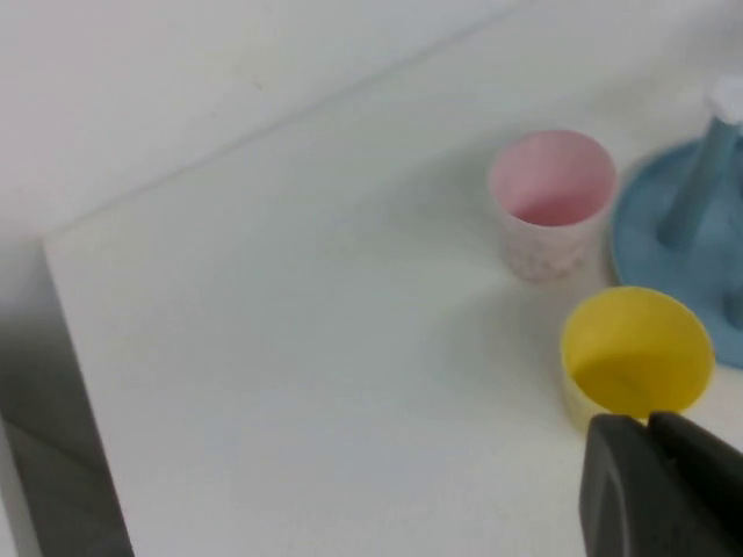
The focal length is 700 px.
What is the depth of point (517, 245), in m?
0.466
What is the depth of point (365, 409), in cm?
48.2
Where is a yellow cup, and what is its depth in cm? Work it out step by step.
Pixel: (635, 353)
Edges: (563, 366), (710, 341)
Size in pixels = √((710 - 563)² + (366 - 341)²) = 149 px
True size ≈ 9.1 cm
Depth = focal length × true size / size in pixels = 700 × 9.1 / 149 = 42.8 cm
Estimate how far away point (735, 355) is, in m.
0.458
